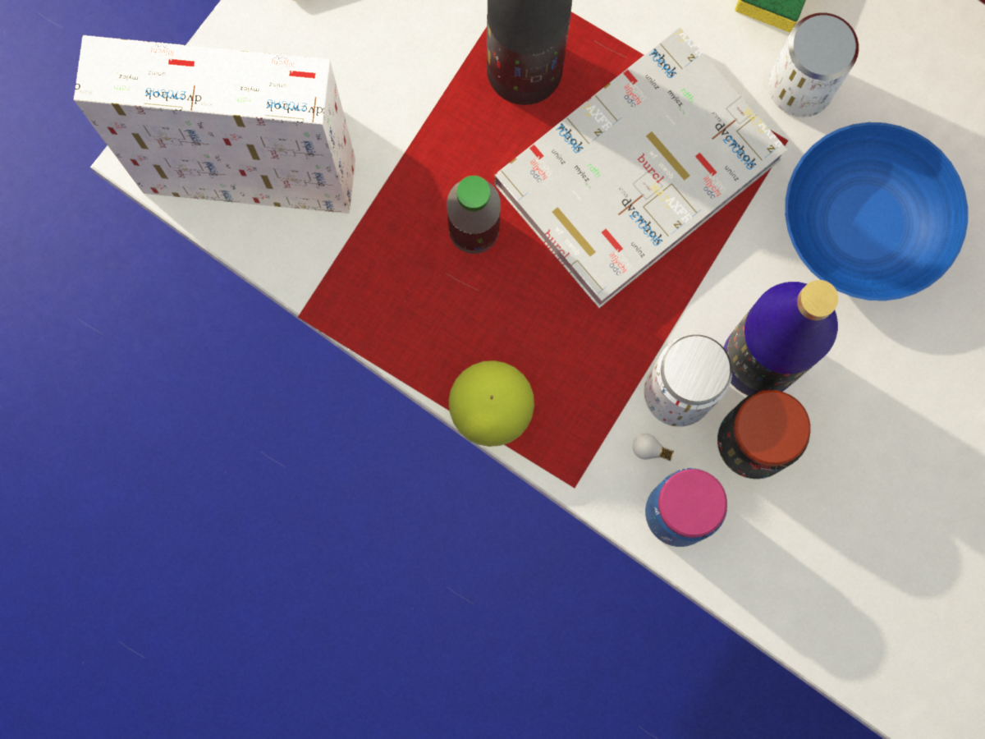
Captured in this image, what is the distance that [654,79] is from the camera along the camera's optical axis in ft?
5.616

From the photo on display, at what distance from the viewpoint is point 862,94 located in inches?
68.86

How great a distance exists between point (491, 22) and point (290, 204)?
0.928ft

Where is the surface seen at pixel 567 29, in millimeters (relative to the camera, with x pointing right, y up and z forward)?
(68, 309, 1602)

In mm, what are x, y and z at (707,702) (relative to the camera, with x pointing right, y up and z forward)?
(299, -463, 2446)

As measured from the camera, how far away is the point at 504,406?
1.623 metres

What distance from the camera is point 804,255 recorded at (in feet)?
5.526

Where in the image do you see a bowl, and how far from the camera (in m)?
(876, 211), 1.726 m

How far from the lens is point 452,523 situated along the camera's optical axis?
2.483 metres

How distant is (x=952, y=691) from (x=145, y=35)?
5.086ft

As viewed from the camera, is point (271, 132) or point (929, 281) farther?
point (929, 281)

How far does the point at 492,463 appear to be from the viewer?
2.496m

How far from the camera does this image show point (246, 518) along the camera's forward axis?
97.71 inches

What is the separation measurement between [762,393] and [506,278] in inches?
11.27

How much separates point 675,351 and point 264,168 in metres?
0.405

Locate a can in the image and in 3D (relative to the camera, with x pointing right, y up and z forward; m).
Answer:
[813, 64], at (0.297, 0.282, 1.626)

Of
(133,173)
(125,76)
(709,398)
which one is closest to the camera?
(125,76)

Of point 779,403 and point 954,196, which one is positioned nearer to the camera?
point 779,403

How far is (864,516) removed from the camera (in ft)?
5.522
